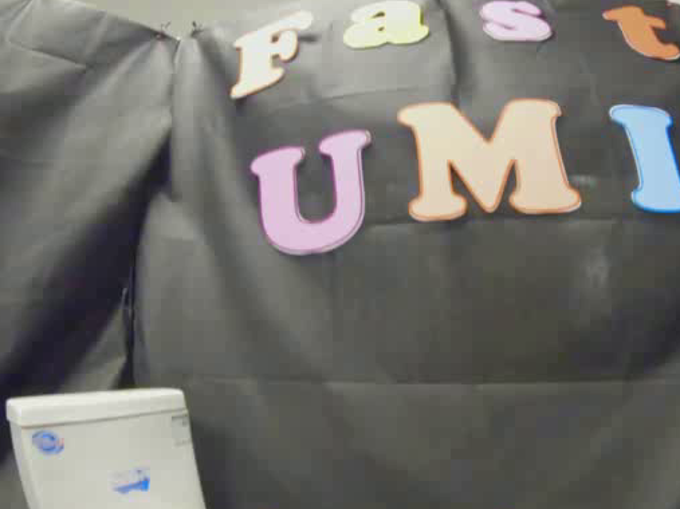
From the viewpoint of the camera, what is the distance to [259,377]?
927 millimetres

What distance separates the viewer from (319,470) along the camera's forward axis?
32.59 inches

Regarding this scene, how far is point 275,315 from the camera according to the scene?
0.950 meters

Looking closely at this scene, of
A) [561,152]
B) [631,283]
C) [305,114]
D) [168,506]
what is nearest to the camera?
[168,506]

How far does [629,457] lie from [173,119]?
148.1cm

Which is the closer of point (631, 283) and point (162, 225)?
point (631, 283)

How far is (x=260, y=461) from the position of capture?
2.874 ft

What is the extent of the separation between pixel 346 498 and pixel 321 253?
60.9 centimetres

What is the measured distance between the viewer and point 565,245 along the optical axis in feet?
2.554

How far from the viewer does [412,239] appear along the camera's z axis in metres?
0.877

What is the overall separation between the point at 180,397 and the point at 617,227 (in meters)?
0.953

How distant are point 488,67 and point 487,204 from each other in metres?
0.412

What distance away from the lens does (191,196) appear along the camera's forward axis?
43.40 inches

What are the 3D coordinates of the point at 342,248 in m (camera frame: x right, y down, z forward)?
(0.005, -0.016, 0.927)

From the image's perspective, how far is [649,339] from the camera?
2.250 ft

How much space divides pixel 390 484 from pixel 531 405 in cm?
34.7

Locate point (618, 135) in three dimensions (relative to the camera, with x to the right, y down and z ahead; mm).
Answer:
(572, -338, 787)

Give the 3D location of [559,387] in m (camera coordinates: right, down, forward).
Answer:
(0.419, 0.276, 0.722)

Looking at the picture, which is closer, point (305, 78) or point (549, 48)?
point (549, 48)

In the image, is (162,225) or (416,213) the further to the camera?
(162,225)

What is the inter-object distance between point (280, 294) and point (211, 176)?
16.70 inches

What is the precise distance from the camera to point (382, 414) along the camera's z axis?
818 mm

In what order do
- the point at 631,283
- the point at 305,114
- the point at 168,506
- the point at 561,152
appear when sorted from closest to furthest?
1. the point at 168,506
2. the point at 631,283
3. the point at 561,152
4. the point at 305,114
